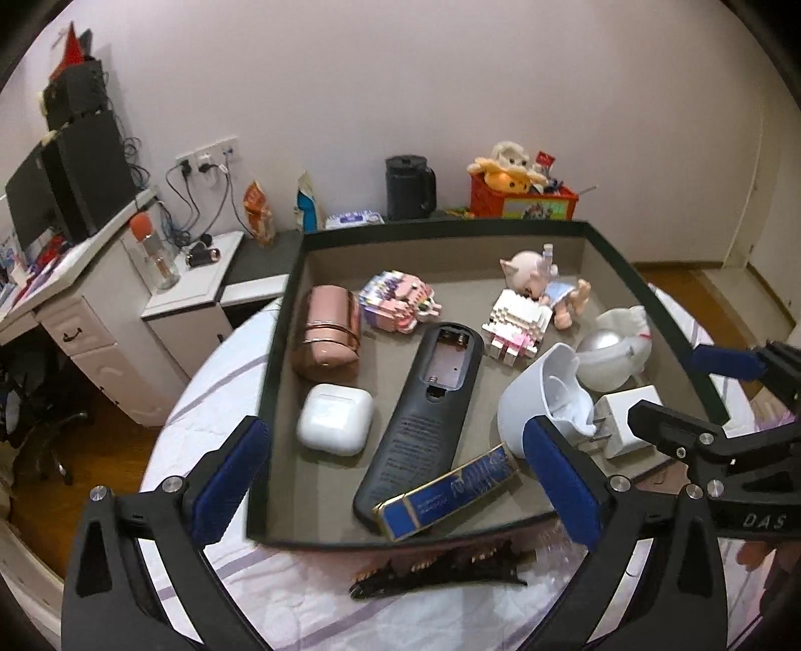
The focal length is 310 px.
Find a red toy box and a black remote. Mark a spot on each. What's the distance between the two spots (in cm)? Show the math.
Red toy box: pixel (526, 198), depth ~ 81.8 cm
Black remote: pixel (426, 416), depth ~ 17.4 cm
Offset in the image plane ~ 59.3 cm
Depth offset = 81.8 - 17.4 = 64.4 cm
Distance = sqrt(offset in the image plane**2 + depth offset**2) = sqrt(59.3**2 + 64.4**2) = 87.5 cm
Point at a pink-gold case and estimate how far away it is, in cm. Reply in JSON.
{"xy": [328, 338], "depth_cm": 18.2}
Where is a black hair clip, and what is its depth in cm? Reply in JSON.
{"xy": [441, 571], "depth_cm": 11.9}
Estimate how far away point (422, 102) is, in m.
0.782
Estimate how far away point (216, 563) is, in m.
0.120
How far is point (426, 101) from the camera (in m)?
0.780
